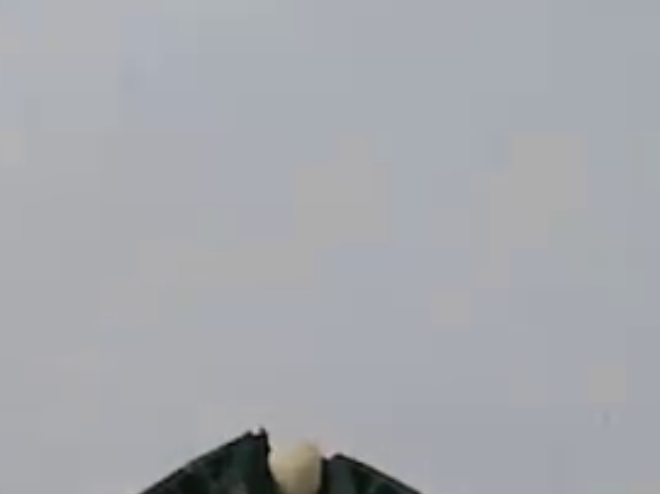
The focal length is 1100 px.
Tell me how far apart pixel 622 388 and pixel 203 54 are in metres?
0.213

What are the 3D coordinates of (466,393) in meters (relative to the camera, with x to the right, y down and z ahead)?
(0.055, 0.059, 0.443)

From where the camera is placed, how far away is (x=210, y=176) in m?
0.467

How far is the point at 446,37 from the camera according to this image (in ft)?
1.311

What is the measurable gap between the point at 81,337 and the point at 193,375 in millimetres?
63

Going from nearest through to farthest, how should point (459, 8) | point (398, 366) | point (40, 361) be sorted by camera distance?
point (459, 8)
point (398, 366)
point (40, 361)

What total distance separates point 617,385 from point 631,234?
0.199 ft

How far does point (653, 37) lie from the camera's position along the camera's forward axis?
36.5cm

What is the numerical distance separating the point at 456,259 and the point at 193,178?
12.2 centimetres

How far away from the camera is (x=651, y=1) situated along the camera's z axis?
1.186ft

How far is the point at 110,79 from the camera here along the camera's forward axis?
475 mm

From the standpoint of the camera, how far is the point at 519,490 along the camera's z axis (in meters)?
0.447

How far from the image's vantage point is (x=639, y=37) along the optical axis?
0.367 meters

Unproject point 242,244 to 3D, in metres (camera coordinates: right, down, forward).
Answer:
(-0.037, -0.001, 0.471)

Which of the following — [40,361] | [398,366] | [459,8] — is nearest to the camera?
[459,8]

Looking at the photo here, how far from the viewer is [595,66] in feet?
1.238

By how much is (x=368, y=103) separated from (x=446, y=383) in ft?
0.388

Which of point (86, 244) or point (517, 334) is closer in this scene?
point (517, 334)

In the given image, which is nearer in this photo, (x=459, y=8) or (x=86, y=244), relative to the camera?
(x=459, y=8)

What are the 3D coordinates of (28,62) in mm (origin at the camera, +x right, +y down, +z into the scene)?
(-133, -82, 493)

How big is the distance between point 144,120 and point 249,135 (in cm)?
5.1

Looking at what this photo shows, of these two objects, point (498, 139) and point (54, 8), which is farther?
point (54, 8)

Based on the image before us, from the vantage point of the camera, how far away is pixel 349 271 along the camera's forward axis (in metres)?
0.451
